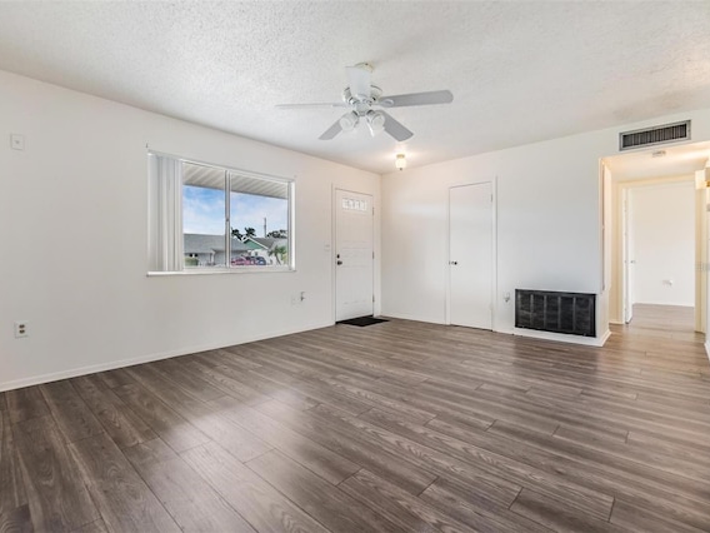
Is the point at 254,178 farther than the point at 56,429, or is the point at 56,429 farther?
the point at 254,178

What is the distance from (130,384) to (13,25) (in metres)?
2.69

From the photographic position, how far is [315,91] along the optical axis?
10.1ft

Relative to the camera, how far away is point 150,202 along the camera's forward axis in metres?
3.60

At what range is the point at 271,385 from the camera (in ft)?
9.40

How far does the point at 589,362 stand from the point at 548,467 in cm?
229

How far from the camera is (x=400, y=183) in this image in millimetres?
6117

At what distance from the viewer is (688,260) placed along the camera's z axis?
747 cm

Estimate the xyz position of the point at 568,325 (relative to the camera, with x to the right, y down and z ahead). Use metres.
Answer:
(2.62, 0.73, 4.34)

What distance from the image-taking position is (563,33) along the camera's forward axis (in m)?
2.35

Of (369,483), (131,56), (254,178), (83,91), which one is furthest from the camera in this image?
(254,178)

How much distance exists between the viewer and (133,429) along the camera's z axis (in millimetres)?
2096

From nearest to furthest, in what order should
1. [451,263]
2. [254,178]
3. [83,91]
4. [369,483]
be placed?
[369,483], [83,91], [254,178], [451,263]

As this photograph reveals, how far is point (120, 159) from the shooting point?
3.31 m

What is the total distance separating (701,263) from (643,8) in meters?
4.12

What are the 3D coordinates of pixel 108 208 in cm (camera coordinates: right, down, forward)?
(-240, -56, 323)

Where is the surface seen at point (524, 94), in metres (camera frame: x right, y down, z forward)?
(1.55, -1.58, 3.22)

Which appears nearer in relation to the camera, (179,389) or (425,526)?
(425,526)

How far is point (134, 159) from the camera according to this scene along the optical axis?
341cm

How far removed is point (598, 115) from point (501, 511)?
3.99 meters

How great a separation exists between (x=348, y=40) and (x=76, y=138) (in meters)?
2.63

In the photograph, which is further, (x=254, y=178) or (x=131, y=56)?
(x=254, y=178)

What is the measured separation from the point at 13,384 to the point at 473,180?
5.71 metres
